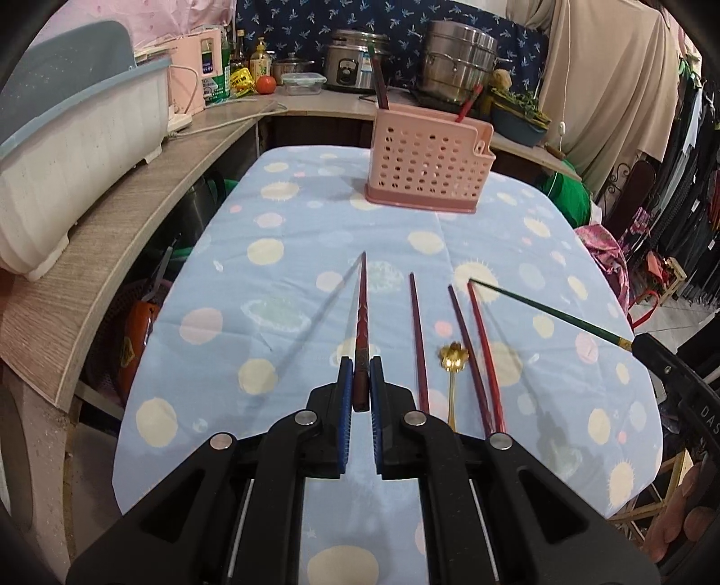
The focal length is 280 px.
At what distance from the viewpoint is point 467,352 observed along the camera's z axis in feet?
0.813

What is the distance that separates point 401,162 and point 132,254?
1.162ft

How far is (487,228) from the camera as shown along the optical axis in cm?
39.2

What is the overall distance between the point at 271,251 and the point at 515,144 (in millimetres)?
895

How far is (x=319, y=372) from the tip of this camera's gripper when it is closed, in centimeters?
11.0

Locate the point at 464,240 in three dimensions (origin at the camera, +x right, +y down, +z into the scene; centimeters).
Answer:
(14.5, -7.3, 36.5)

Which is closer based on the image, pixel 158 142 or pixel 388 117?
pixel 388 117

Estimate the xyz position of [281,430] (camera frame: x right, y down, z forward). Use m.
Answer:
(-0.022, 0.038, 0.067)

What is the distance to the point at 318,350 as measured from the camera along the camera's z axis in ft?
0.794

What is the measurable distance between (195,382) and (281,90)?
1.034 metres

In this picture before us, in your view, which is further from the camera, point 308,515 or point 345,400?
point 308,515

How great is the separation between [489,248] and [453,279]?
99 millimetres

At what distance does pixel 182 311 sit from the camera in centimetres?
24.7

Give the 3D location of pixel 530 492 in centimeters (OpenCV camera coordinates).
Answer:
(4.2, 4.9, 4.5)

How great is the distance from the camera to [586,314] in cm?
30.3

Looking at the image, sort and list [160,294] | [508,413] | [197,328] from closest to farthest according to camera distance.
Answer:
1. [508,413]
2. [197,328]
3. [160,294]

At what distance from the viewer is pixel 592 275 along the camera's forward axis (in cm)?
36.8

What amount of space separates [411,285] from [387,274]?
30mm

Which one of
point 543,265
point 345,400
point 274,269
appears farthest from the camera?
point 543,265

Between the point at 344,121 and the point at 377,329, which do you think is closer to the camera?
the point at 377,329

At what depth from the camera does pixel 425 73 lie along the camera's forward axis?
734mm

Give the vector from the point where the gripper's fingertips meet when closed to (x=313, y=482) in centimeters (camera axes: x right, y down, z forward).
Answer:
(-3.5, 10.7, 3.9)

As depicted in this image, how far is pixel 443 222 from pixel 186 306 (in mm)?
354

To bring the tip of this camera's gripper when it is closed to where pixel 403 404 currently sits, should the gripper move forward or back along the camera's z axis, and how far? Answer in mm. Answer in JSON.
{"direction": "back", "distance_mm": 43}

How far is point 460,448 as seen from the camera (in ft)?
0.206

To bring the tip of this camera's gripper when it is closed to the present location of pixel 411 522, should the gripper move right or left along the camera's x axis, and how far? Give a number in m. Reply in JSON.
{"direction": "right", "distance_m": 0.038}

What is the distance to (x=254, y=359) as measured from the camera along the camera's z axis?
0.747 feet
